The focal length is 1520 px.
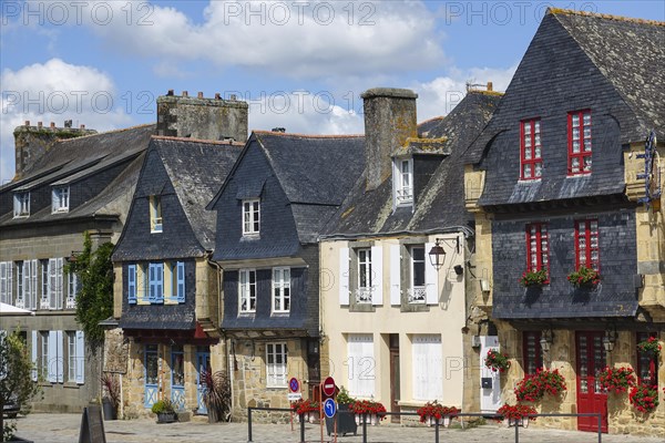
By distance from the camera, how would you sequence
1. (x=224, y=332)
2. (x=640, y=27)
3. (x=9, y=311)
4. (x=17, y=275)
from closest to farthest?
(x=9, y=311)
(x=640, y=27)
(x=224, y=332)
(x=17, y=275)

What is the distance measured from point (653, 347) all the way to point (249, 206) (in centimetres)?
1351

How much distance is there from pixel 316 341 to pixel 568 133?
10116 mm

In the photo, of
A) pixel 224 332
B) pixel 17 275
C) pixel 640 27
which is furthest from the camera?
pixel 17 275

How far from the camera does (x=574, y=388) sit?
3241cm

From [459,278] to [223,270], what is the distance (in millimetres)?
8528

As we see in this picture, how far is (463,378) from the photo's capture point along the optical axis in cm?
3462

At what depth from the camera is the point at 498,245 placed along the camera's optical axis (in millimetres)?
33500

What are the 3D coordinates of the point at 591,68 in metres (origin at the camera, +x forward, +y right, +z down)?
(31.52, 5.38, -3.19)

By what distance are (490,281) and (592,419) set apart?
3.75 m

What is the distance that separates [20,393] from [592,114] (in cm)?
1291

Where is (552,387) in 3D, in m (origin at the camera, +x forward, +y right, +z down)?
(32.41, 4.70, 3.54)

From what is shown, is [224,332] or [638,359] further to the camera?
[224,332]

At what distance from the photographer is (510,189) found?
1294 inches

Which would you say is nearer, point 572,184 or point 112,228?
point 572,184

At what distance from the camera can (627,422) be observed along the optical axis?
1224 inches

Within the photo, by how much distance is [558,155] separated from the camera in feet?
105

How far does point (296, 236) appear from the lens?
127 ft

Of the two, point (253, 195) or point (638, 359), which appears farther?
point (253, 195)

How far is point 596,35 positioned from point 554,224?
4.22m

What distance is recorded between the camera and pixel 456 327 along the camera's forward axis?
34.9 meters

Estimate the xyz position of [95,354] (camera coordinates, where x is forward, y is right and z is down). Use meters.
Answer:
(45.62, -7.12, 4.02)

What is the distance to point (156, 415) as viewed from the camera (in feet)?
140
